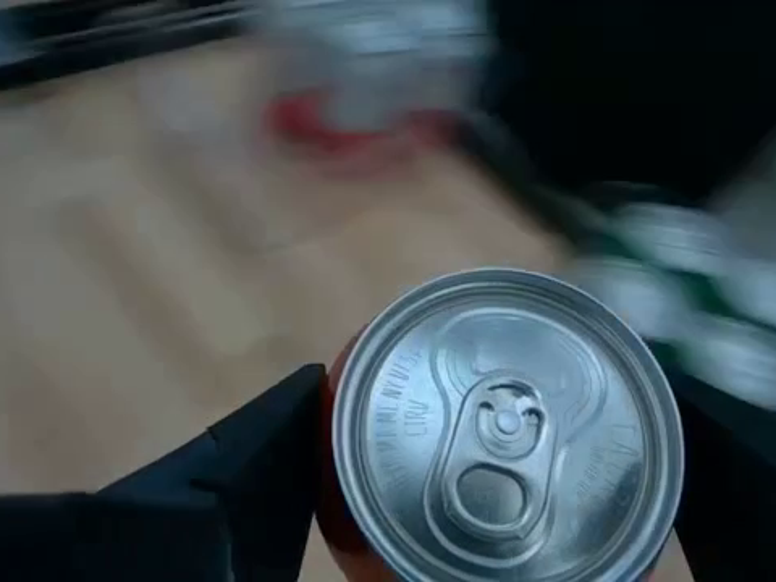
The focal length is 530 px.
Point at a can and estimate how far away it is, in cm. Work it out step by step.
Pixel: (503, 458)
Opposite edges: (325, 425), (679, 425)
Apparent size = 679 - 325 = 354 px
Actual size: about 5.7 cm
Depth = focal length * actual size / apparent size = 530 * 5.7 / 354 = 8.5 cm
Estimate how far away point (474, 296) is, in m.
0.100
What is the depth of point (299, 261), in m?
0.399
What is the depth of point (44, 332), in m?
0.326
